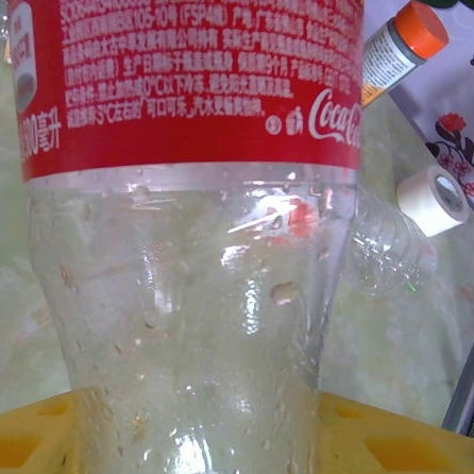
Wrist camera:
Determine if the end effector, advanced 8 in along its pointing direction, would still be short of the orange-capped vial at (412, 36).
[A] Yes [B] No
A
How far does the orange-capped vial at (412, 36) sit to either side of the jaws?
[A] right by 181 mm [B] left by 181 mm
A
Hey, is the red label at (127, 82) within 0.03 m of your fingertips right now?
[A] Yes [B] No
B
